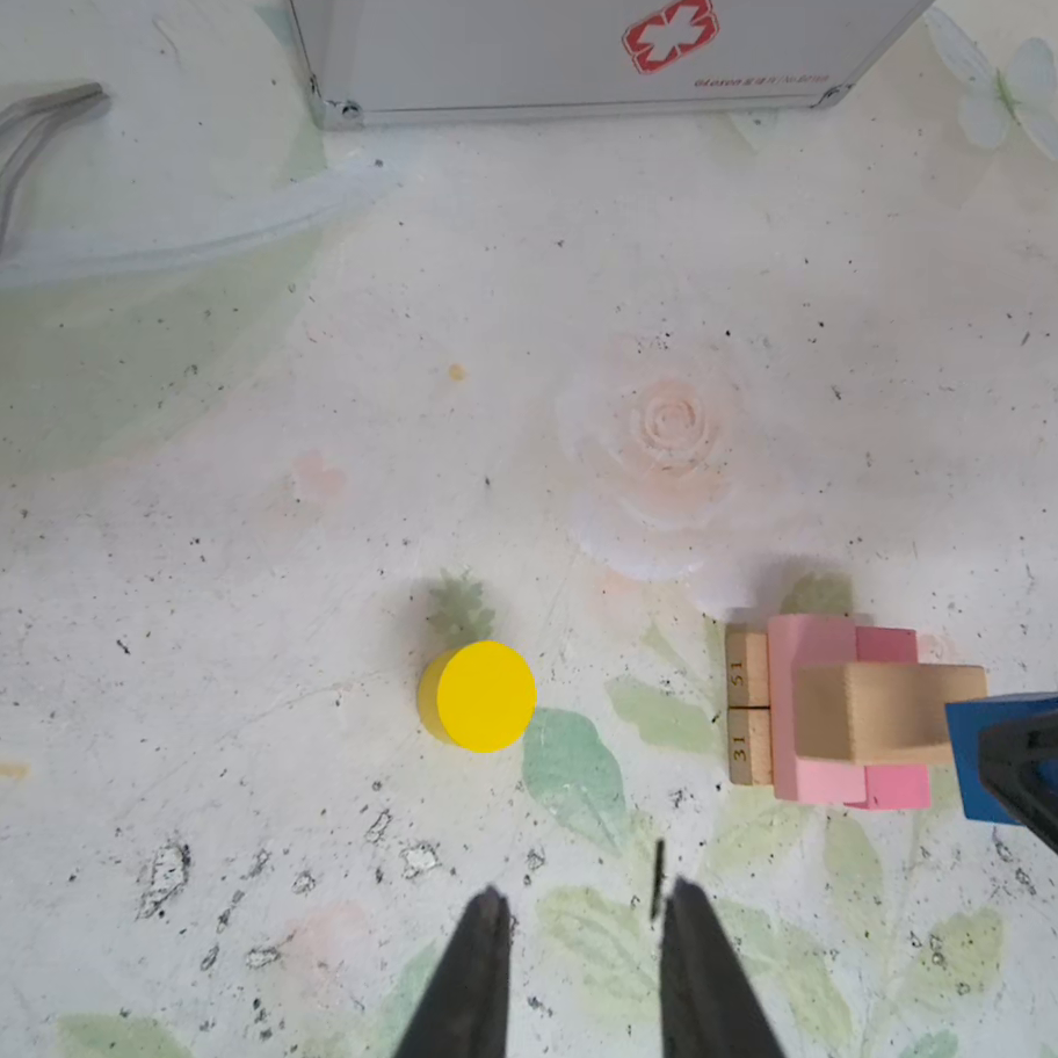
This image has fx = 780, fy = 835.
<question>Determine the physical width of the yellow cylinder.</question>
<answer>My estimate is 3 cm.</answer>
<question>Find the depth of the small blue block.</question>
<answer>Roughly 22 cm.</answer>
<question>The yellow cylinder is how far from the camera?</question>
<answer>23 cm or so.</answer>
